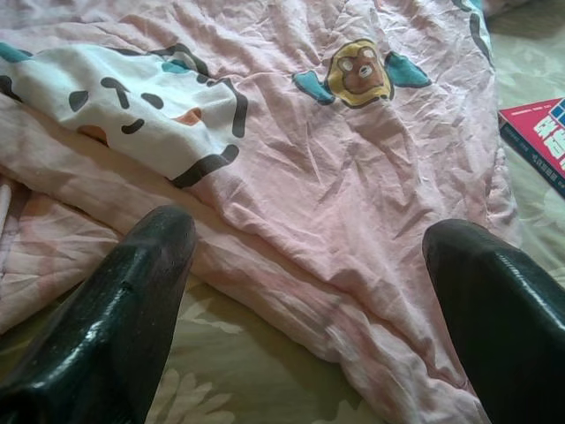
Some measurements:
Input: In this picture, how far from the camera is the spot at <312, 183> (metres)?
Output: 0.274 metres
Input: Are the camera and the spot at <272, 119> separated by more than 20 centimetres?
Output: yes
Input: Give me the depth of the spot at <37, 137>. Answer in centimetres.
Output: 24.6 centimetres
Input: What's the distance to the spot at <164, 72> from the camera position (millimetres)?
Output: 306 millimetres
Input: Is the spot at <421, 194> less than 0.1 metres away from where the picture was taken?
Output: no
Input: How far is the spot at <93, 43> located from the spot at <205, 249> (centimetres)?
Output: 23.1 centimetres
